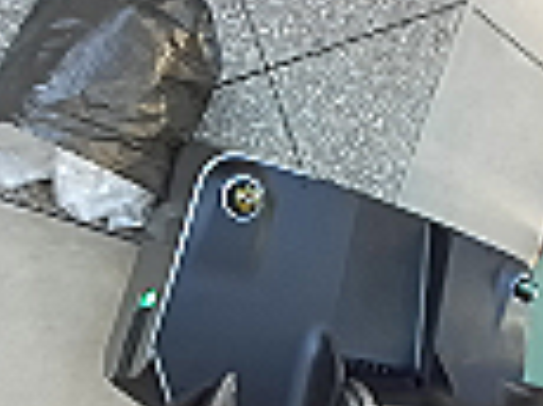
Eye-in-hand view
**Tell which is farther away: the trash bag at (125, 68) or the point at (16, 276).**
The point at (16, 276)

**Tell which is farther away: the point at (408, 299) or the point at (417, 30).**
The point at (417, 30)

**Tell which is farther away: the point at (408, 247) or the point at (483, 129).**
The point at (483, 129)

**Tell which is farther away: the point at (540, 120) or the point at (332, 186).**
The point at (540, 120)

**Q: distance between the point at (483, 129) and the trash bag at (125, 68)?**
~37.2in

